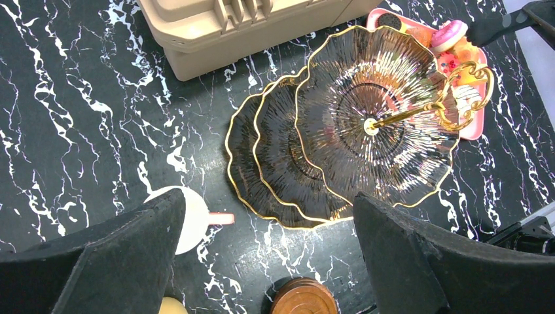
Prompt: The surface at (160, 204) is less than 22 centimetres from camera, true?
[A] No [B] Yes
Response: B

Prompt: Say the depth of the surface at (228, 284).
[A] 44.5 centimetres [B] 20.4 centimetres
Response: A

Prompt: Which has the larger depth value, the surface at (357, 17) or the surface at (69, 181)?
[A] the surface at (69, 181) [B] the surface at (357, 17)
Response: B

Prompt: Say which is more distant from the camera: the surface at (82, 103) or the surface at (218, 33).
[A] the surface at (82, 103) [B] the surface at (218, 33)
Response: A

